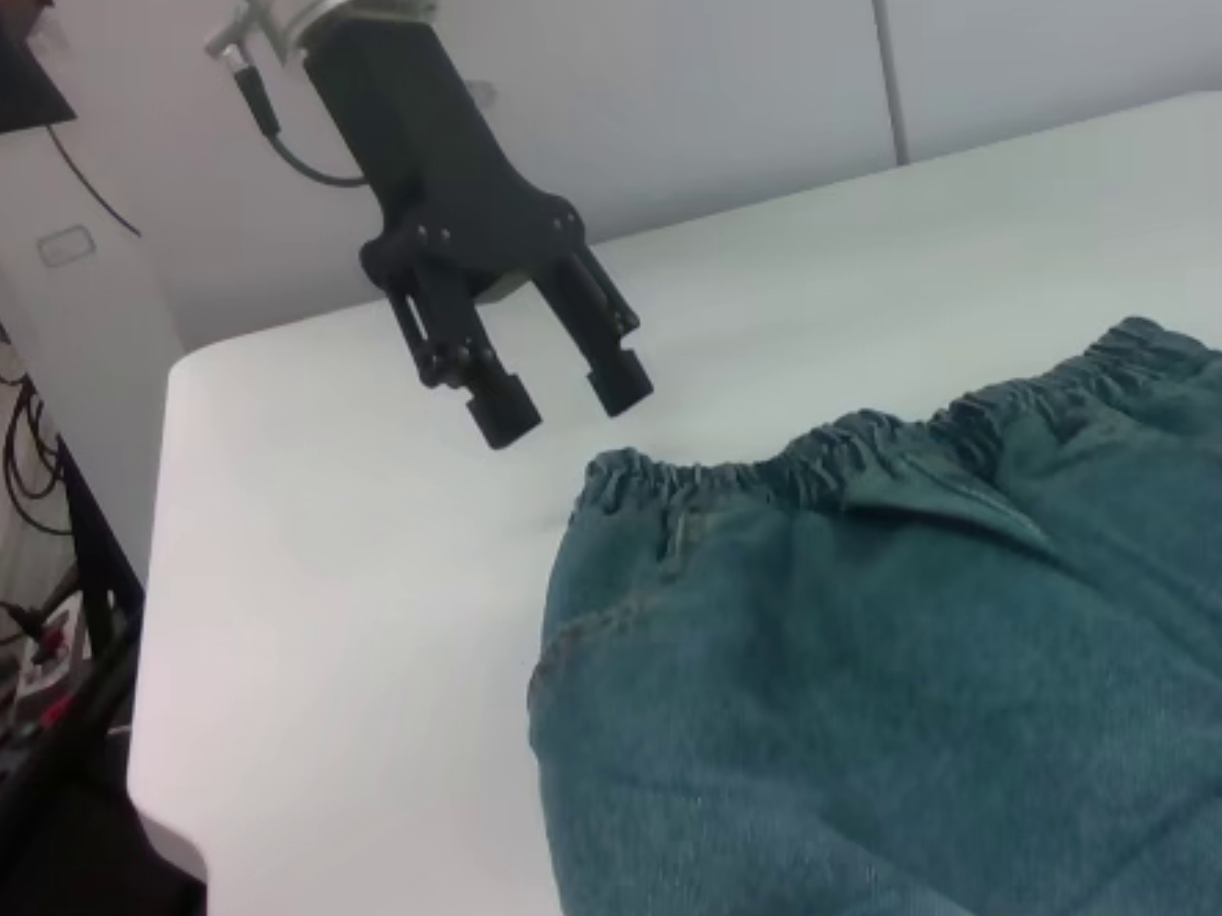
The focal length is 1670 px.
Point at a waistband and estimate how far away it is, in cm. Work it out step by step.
Position in the image: (817, 467)
Edges: (644, 504), (1221, 355)
Apparent size = sqrt((1221 - 644)^2 + (504 - 355)^2) = 596 px
Actual size: about 22.6 cm
Distance from the camera = focal length * actual size / apparent size = 1670 * 22.6 / 596 = 63.3 cm
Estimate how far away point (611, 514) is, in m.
0.59
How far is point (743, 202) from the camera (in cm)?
93.8
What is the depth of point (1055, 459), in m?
0.59
